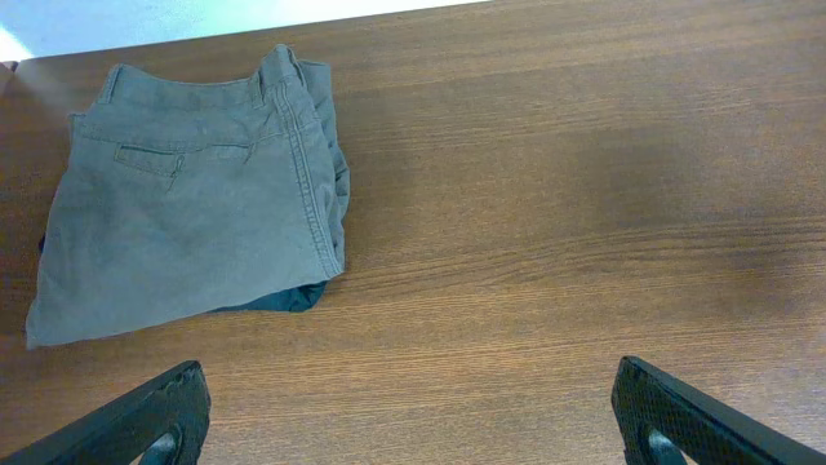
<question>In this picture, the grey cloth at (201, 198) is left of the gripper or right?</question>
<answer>left</answer>
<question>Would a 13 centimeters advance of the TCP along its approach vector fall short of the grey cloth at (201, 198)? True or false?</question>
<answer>true</answer>
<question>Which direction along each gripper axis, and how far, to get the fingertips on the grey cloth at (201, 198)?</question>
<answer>18.1 centimeters to the left; 5.7 centimeters down; 26.1 centimeters forward</answer>
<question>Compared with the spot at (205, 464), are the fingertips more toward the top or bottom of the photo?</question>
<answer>top</answer>
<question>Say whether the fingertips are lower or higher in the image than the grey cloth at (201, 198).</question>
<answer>lower</answer>
